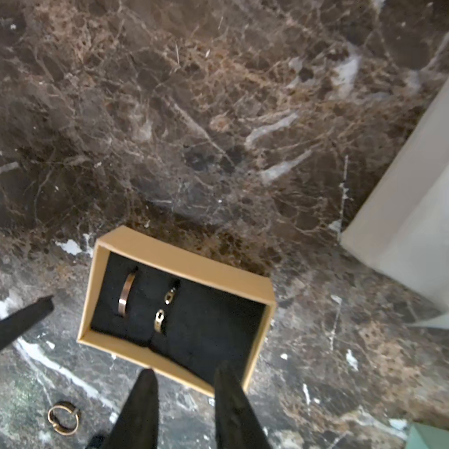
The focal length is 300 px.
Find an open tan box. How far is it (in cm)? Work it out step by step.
Location: (189, 263)
Edge pixels: (88, 282), (260, 345)
Size in the image = √((260 − 88)² + (345 − 282)²) = 183 px
Real size ≈ 7.7 cm
Distance = focal length × real size / size in the image = 300 × 7.7 / 183 = 12.6 cm
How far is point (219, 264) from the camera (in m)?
0.137
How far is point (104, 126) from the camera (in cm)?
14.3
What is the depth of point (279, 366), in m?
0.145
